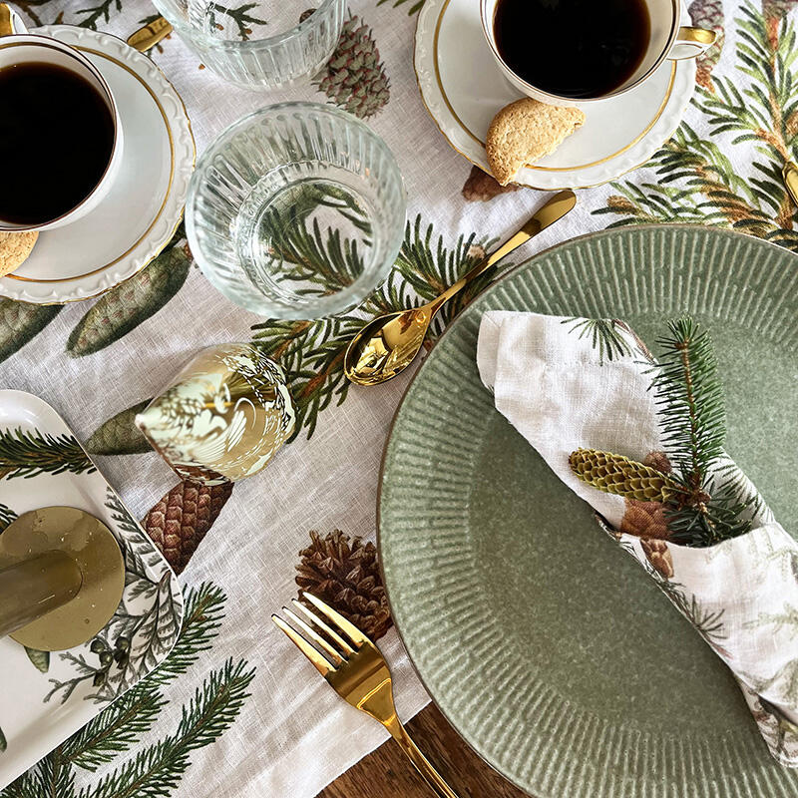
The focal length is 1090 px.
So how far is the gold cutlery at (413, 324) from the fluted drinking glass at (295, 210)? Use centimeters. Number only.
7.0
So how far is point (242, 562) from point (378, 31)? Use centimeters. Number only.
23.2
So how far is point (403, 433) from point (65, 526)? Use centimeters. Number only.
14.9
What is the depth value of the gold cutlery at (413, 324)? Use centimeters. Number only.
45.4
